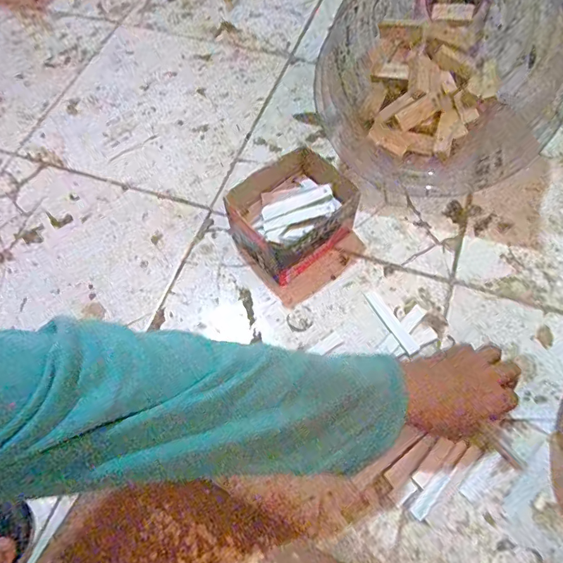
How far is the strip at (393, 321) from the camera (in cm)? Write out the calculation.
Endpoints: (368, 292), (415, 353)
Physical span ≈ 8.3 cm
Span in pixels = √((415 - 368)² + (353 - 292)²) = 77 px
Focal length ≈ 440 px
Depth = focal length × physical span / span in pixels = 440 × 8.3 / 77 = 47.4 cm
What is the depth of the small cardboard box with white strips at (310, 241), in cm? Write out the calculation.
Endpoints: (241, 249), (339, 171)
Physical span ≈ 14.2 cm
Span in pixels = √((339 - 241)² + (249 - 171)²) = 125 px
Depth = focal length × physical span / span in pixels = 440 × 14.2 / 125 = 50.0 cm
